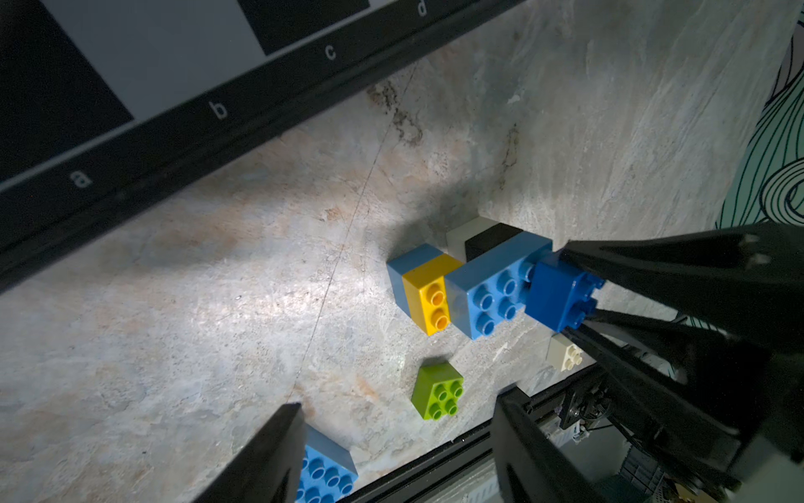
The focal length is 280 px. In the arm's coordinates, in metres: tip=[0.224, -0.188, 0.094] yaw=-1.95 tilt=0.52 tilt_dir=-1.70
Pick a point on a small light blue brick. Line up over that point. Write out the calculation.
Small light blue brick: at (420, 255)
Where the gripper would land: (326, 302)
Gap right in the image ~ 0.059 m
Gap up in the image ~ 0.020 m
Image right, in the arm's axes = (cos(yaw), sin(yaw)) = (cos(-1.95), sin(-1.95)) = (-0.370, -0.929)
Image up, in the arm's axes = (-sin(yaw), cos(yaw)) = (0.929, -0.370)
Move = gap right * image right + gap up * image up = 0.059 * (-0.370, -0.929) + 0.020 * (0.929, -0.370) = (-0.003, -0.062) m
Target = tip + move = (0.224, -0.188) + (-0.003, -0.062) = (0.221, -0.250) m
Distance to move = sqrt((-0.003)**2 + (-0.062)**2) = 0.062 m
Lined up already (within 0.02 m)? 0.062 >= 0.02, so no
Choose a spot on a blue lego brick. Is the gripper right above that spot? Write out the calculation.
Blue lego brick: at (487, 285)
Where the gripper would land: (326, 302)
Gap right in the image ~ 0.071 m
Gap up in the image ~ 0.016 m
Image right, in the arm's axes = (cos(yaw), sin(yaw)) = (cos(-1.95), sin(-1.95)) = (-0.370, -0.929)
Image up, in the arm's axes = (-sin(yaw), cos(yaw)) = (0.929, -0.370)
Move = gap right * image right + gap up * image up = 0.071 * (-0.370, -0.929) + 0.016 * (0.929, -0.370) = (-0.011, -0.072) m
Target = tip + move = (0.224, -0.188) + (-0.011, -0.072) = (0.213, -0.260) m
Distance to move = sqrt((-0.011)**2 + (-0.072)**2) = 0.073 m
Lined up (within 0.02 m)? 0.073 >= 0.02, so no
